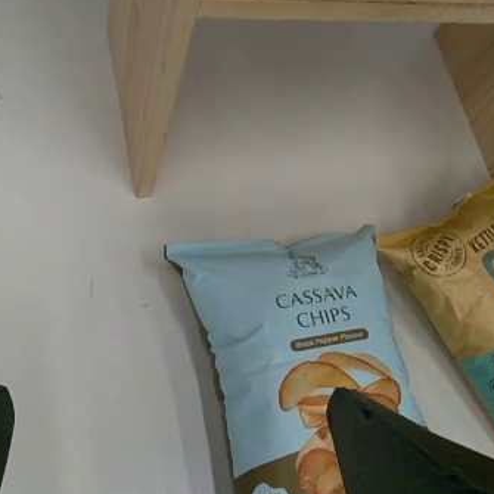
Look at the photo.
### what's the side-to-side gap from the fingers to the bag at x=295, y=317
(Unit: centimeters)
That's 8.3 cm to the right.

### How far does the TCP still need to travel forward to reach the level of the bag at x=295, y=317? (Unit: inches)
I'd say 7.7 in.

